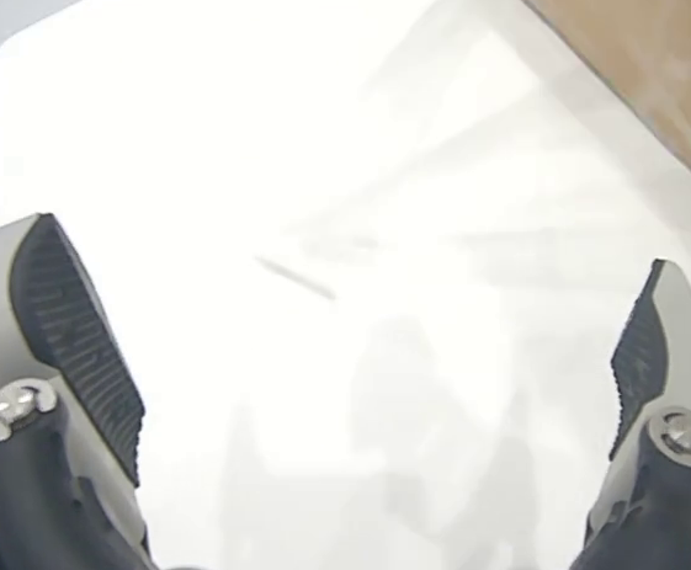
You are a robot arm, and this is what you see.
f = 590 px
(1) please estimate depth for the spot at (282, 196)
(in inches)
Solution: ~12.2 inches
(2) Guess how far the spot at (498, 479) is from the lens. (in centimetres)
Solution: ~22.9 centimetres
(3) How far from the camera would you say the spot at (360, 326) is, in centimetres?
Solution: ~27.0 centimetres
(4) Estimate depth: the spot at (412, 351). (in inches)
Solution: ~10.2 inches
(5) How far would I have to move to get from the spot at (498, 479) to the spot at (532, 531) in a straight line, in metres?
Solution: ~0.021 metres
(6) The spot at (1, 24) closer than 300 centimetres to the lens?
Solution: yes
